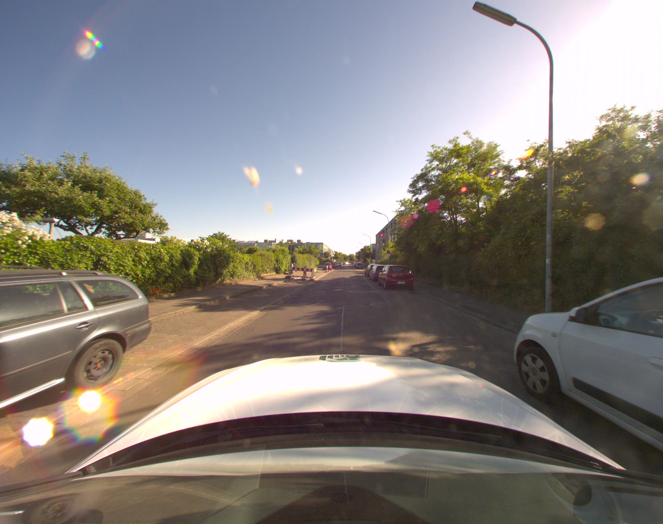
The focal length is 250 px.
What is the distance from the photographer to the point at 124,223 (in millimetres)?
9850

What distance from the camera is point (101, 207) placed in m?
8.46

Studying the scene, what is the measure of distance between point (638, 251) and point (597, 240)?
3.33 feet

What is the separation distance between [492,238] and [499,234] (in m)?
1.45

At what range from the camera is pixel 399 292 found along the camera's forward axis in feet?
45.8

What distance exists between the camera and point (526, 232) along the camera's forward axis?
9.87 m

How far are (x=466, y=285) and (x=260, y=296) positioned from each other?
33.5 ft

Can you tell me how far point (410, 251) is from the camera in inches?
938

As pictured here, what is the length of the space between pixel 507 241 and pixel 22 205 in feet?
58.0

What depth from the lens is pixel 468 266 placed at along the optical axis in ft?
40.1

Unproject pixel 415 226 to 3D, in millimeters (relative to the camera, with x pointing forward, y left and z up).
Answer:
(17008, -5411, 2305)

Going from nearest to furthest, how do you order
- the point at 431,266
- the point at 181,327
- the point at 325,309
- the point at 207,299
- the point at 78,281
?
the point at 78,281, the point at 181,327, the point at 325,309, the point at 207,299, the point at 431,266

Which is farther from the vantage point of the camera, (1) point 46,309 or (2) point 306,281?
(2) point 306,281

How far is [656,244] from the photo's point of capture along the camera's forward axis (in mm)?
5439

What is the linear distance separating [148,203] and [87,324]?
9.09 metres

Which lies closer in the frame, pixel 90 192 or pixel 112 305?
pixel 112 305

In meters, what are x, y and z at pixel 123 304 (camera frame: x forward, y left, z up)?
(3.44, 2.96, -0.60)

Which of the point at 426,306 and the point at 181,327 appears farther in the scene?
the point at 426,306

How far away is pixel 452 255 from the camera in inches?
608

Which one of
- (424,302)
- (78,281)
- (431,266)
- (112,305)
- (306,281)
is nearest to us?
(78,281)

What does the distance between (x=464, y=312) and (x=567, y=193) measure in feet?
14.3

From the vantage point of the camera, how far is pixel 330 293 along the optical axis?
41.8ft

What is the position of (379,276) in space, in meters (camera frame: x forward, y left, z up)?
(17.60, -3.08, -1.14)
